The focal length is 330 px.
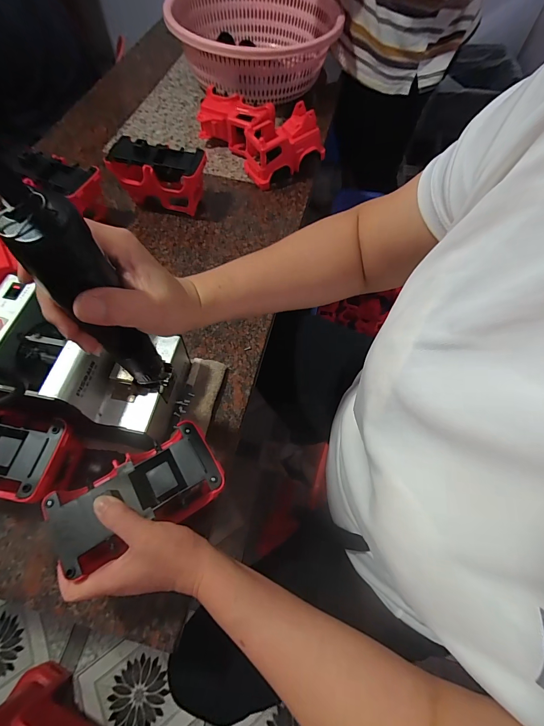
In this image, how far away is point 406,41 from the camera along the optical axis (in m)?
0.717

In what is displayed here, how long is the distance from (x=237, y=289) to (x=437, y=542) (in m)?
0.224

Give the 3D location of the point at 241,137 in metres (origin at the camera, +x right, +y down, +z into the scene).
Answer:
(-0.065, -0.483, 0.715)

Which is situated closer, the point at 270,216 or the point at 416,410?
the point at 416,410

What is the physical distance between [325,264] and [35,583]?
438 millimetres

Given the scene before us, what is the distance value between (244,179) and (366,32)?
1.462ft

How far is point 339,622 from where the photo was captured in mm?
285

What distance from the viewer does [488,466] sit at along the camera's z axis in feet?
0.518

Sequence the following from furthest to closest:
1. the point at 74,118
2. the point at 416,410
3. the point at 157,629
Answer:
the point at 74,118 → the point at 157,629 → the point at 416,410

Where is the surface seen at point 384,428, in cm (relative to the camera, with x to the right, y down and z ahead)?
(7.2, 4.2, 21.3)

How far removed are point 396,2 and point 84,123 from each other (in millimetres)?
680

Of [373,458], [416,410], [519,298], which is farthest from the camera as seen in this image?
[373,458]

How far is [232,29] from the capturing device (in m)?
0.887

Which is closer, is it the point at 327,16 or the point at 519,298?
the point at 519,298

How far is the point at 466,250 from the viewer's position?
195 mm

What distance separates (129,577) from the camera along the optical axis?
276 millimetres

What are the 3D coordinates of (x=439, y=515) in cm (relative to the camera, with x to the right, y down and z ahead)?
(8.5, 7.7, 16.8)

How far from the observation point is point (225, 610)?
0.887 feet

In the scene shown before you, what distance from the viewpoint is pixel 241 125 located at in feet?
2.109

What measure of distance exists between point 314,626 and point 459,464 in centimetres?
20.3

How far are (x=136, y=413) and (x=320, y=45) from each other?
32.70 inches

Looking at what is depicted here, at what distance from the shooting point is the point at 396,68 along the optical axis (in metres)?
0.759

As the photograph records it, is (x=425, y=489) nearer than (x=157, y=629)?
Yes
